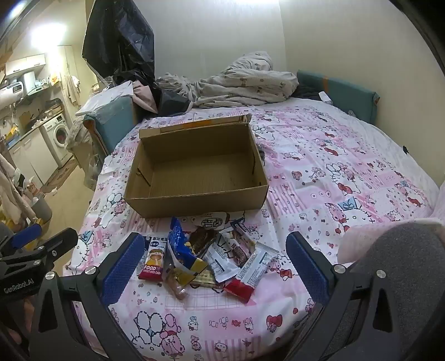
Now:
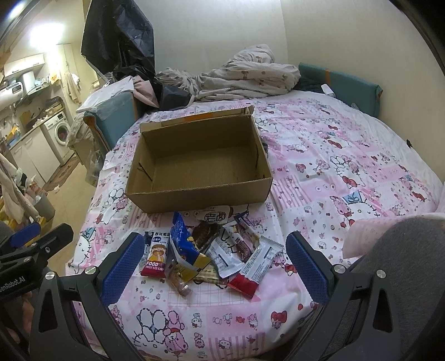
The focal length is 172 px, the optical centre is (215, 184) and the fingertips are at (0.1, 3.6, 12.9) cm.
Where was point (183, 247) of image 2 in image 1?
[181, 252]
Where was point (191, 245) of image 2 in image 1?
[188, 249]
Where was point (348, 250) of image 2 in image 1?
[343, 256]
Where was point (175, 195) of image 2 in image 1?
[173, 201]
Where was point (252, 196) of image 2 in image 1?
[248, 203]
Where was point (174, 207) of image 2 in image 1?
[172, 212]
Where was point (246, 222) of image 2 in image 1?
[242, 228]
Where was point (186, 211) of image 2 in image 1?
[183, 216]
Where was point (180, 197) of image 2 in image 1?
[178, 203]
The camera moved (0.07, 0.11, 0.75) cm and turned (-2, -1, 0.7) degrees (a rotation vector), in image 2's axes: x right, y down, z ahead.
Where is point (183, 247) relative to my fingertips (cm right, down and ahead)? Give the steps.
Same point in image 1: (181, 252)
Lens distortion: small
Without the rotation = (181, 252) rotated by (2, 1, -0.7) degrees = (185, 245)
Disparity in x = 185 − 183 = 2 px, too small to triangulate
Depth by eye ≈ 23.2 cm
Right of the camera ≈ -4.6 cm
Down from the camera ≈ 9.0 cm
Offset = (right, down, depth) − fingertips = (-4.6, 9.0, 23.2) − (0.1, 3.6, 12.9) = (-4.7, 5.4, 10.3) cm
Between the fingers? no
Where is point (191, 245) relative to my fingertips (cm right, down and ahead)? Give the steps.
Same point in image 1: (188, 249)
Lens distortion: small
Without the rotation = (188, 249) rotated by (2, 1, -0.7) degrees = (192, 242)
Disparity in y = 242 − 245 = -3 px, too small to triangulate
Depth by eye ≈ 24.5 cm
Right of the camera ≈ -3.6 cm
Down from the camera ≈ 9.1 cm
Offset = (right, down, depth) − fingertips = (-3.6, 9.1, 24.5) − (0.1, 3.6, 12.9) = (-3.7, 5.5, 11.6) cm
Between the fingers? no
